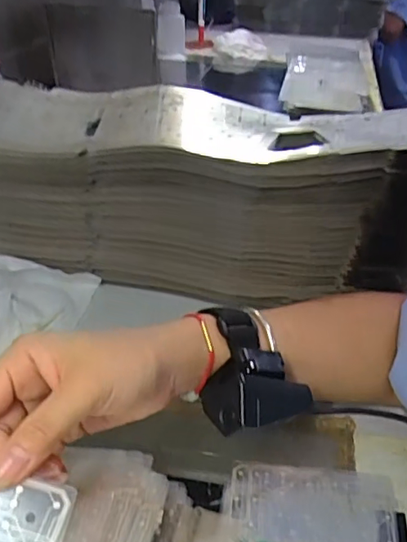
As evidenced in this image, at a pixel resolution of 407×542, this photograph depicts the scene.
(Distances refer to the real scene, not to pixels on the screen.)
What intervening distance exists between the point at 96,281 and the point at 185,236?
10.9 centimetres

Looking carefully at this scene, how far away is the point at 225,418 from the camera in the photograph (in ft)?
0.926

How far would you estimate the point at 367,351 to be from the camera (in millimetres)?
363

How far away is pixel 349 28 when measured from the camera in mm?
1559

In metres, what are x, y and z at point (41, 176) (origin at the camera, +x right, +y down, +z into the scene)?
(-0.141, -0.080, 0.479)

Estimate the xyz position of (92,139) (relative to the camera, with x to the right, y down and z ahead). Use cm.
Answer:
(-9.3, -11.0, 47.0)

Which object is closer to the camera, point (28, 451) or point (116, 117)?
point (28, 451)

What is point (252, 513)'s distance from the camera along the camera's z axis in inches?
12.88

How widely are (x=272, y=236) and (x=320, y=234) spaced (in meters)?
0.041

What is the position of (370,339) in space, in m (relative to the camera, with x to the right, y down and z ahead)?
(0.118, 0.048, 0.364)

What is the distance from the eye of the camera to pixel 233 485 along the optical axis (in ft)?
1.134

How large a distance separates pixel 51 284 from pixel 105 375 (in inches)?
11.19

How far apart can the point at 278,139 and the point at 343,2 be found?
4.517ft

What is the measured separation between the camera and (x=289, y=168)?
0.423 m

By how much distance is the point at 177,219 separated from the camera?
484 mm

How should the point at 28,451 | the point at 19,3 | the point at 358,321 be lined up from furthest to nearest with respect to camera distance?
the point at 19,3 > the point at 358,321 > the point at 28,451

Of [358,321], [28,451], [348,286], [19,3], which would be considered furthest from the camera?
[19,3]

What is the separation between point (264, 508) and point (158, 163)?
0.283 metres

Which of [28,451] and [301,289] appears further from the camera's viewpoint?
[301,289]

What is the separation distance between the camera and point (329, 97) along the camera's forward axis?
2.904 ft

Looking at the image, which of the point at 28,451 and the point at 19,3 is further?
the point at 19,3

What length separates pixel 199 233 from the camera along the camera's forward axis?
482 mm

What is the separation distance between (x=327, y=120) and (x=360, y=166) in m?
0.093
